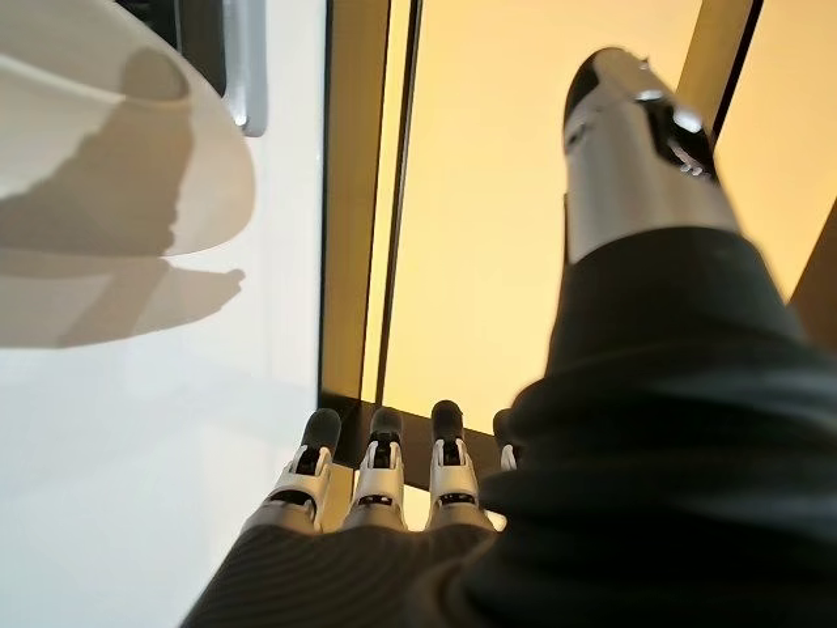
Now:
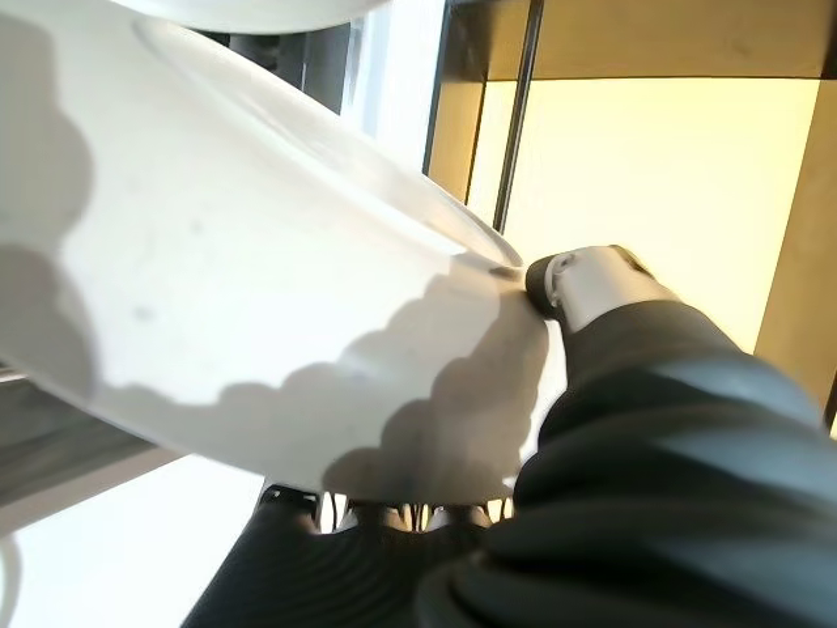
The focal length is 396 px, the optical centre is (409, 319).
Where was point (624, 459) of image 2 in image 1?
on the gripper
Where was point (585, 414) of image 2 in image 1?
on the gripper
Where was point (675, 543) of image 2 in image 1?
on the gripper
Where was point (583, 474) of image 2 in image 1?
on the gripper
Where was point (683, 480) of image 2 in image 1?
on the gripper
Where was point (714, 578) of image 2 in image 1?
on the gripper
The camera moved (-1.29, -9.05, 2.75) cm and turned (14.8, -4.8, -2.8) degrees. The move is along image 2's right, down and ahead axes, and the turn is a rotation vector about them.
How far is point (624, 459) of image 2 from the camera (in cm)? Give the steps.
In image 1: it moves with the camera, so can't triangulate
Depth ≈ 4.7 cm
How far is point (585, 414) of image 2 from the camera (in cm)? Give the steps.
In image 1: it moves with the camera, so can't triangulate
Depth ≈ 5.4 cm
